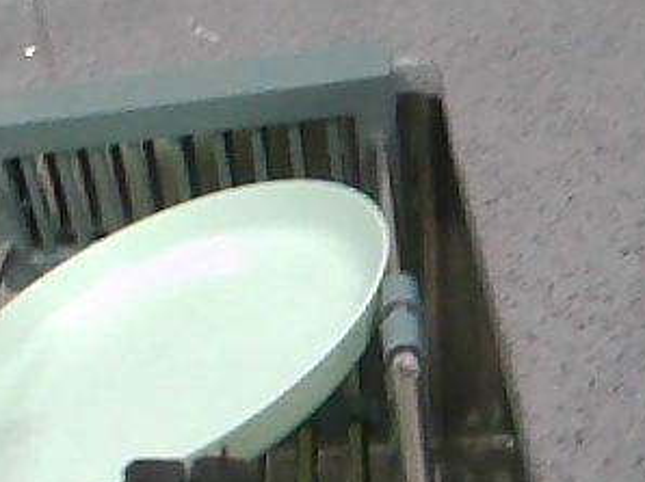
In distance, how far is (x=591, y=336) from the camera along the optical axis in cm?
28.9

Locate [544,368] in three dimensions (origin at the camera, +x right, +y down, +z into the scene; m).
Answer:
(0.056, 0.033, 0.280)

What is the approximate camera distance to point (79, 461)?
357mm

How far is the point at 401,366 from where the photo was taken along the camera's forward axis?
309 mm

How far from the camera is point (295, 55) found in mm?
483

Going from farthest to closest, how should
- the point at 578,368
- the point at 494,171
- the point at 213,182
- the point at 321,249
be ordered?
the point at 213,182 > the point at 321,249 > the point at 494,171 > the point at 578,368

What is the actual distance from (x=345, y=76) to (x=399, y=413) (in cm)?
20.3

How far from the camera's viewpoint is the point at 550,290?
0.308 m

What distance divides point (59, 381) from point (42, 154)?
0.119m

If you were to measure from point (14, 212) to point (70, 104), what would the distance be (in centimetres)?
5.8

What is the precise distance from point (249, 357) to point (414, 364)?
85 mm

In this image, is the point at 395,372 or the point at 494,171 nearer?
the point at 395,372

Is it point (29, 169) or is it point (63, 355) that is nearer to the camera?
point (63, 355)

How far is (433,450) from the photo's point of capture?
0.285 meters

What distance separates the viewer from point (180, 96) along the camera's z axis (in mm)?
465

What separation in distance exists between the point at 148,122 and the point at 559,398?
0.831 feet

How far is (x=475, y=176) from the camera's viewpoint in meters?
0.372

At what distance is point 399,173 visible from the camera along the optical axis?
1.474 ft

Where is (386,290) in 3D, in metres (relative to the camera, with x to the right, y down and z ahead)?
(0.020, 0.016, 0.339)

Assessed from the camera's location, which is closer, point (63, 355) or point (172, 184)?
point (63, 355)

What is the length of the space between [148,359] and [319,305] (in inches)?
2.75

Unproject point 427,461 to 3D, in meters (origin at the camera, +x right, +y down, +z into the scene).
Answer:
(0.026, 0.056, 0.276)

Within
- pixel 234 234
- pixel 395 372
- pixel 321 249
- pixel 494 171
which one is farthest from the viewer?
pixel 234 234
